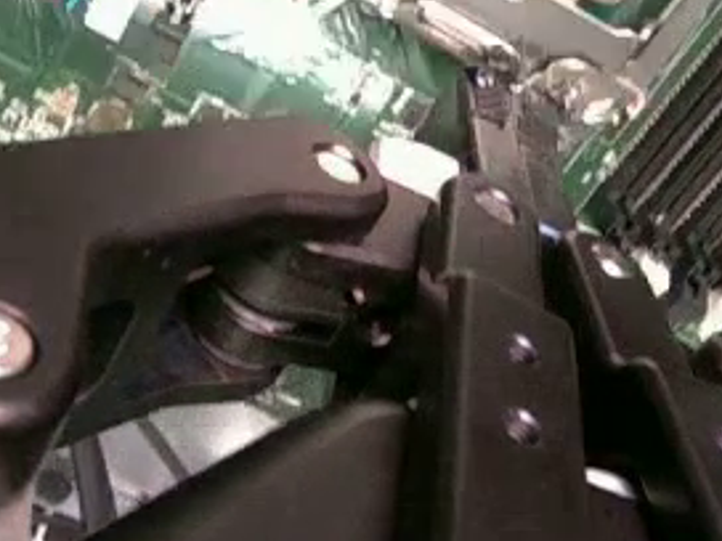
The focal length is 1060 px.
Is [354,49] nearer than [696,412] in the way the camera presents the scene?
No

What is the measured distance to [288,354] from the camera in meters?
0.116

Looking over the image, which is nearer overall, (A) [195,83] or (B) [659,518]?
(B) [659,518]

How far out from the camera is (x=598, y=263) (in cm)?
12.8

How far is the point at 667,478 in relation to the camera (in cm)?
9.4

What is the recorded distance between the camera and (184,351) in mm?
112

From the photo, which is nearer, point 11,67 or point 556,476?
point 556,476

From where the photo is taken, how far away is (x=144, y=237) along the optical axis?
3.59 inches

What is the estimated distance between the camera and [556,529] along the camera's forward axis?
7.7cm

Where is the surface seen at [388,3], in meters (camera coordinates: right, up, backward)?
(0.005, 0.049, -0.190)

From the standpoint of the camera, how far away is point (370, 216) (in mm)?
115

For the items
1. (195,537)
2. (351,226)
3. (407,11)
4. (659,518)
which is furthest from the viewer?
(407,11)

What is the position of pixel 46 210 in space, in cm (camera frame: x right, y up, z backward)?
(-2.5, 0.5, -8.6)

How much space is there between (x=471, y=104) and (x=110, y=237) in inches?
3.07

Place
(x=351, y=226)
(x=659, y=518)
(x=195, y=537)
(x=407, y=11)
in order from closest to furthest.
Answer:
1. (x=195, y=537)
2. (x=659, y=518)
3. (x=351, y=226)
4. (x=407, y=11)

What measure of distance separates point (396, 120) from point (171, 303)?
0.113m

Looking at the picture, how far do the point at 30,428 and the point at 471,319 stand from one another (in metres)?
0.041

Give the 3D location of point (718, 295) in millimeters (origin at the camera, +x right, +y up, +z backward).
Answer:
(74, -5, -216)

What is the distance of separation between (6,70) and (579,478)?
6.30 inches

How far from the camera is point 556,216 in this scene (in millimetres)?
139

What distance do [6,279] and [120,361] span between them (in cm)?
2.6

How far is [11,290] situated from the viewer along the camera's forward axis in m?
0.077

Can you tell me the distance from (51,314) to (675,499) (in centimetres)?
5.4
